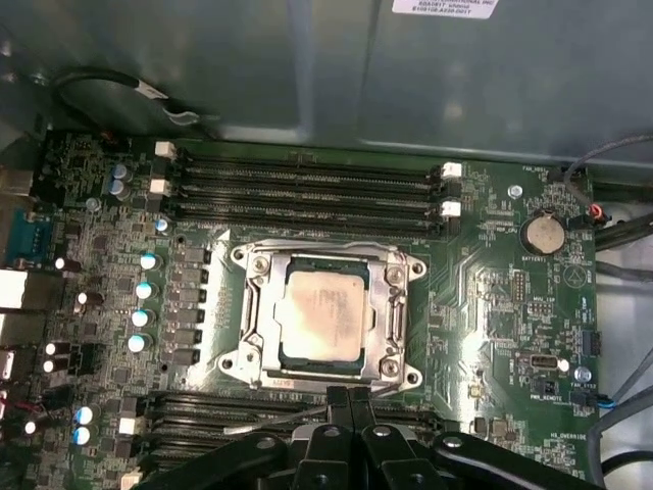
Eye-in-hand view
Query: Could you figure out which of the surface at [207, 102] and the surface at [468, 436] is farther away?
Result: the surface at [207, 102]
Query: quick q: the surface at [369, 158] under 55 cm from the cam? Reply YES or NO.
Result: YES
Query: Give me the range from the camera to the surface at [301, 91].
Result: roughly 17.4 cm
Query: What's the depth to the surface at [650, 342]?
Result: roughly 22.3 cm
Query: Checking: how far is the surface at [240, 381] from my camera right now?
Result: roughly 20.3 cm
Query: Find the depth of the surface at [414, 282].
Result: roughly 21.3 cm
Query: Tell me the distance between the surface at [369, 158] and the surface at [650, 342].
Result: roughly 18.6 cm
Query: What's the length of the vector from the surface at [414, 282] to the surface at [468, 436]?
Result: roughly 11.0 cm
